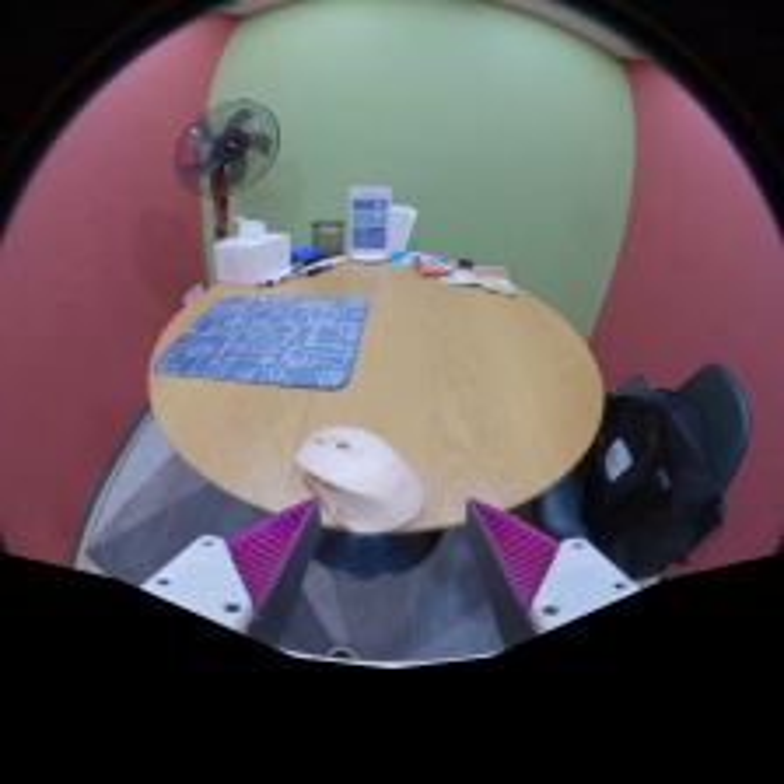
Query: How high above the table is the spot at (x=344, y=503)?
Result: 23 millimeters
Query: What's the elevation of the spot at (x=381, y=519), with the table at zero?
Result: 19 millimeters
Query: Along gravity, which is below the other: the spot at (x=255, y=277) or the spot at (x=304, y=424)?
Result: the spot at (x=304, y=424)
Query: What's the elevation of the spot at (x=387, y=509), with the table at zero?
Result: 25 millimeters
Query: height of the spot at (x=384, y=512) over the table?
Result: 23 millimeters
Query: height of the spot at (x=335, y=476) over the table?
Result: 41 millimeters
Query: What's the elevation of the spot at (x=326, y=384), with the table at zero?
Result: 0 millimeters
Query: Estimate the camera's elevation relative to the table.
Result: 228 millimeters
